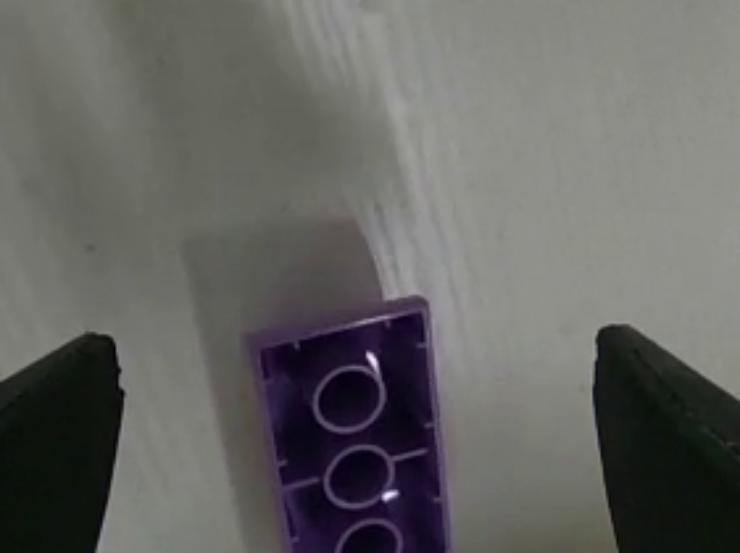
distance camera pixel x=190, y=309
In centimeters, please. Close to 19.8 cm.
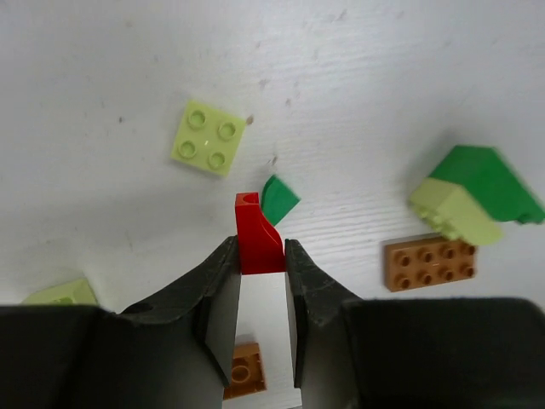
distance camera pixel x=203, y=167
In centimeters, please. Close to 17.5 cm.
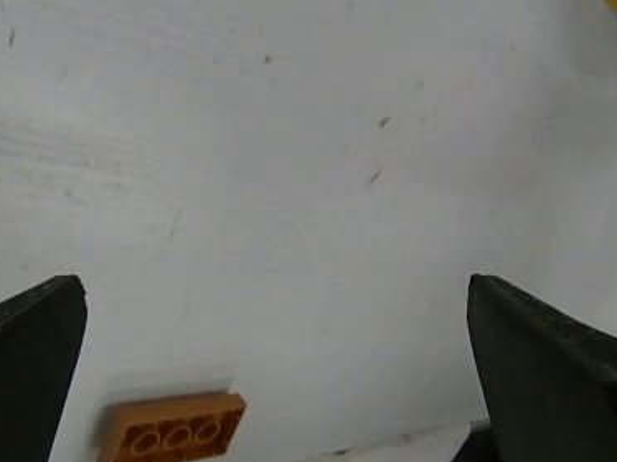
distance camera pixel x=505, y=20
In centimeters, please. Close to 29.0 cm.
